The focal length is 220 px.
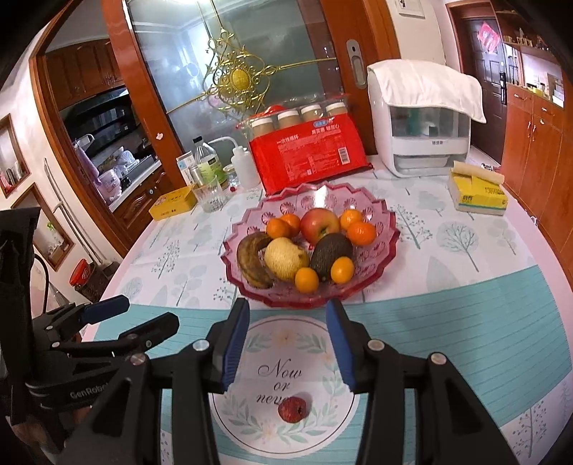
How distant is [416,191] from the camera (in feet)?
1.421

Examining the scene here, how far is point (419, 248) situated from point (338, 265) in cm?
16.7

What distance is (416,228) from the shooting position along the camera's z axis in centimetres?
35.9

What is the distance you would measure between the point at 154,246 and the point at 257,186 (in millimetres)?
356

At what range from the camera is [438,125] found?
36.5 cm

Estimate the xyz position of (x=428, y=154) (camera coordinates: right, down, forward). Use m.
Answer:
(0.332, -0.215, 0.404)

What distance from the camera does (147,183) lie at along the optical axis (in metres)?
1.436

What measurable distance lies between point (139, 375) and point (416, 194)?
0.533m

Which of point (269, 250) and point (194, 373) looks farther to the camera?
point (269, 250)

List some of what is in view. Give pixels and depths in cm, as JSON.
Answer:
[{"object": "pink fruit bowl", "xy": [387, 258], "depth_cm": 25.0}, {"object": "round printed mat", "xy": [332, 421], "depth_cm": 18.6}]

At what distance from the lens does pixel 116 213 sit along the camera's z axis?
1.132 m

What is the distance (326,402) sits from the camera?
20.7cm

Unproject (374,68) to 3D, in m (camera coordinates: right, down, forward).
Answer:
(0.186, -0.377, 0.322)

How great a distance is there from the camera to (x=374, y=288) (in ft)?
0.988

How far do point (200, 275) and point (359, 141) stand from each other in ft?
1.641

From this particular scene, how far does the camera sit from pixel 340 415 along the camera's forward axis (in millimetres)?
190

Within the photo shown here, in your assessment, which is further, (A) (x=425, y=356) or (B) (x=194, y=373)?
(A) (x=425, y=356)

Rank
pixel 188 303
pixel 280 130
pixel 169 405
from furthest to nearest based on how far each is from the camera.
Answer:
pixel 280 130
pixel 188 303
pixel 169 405
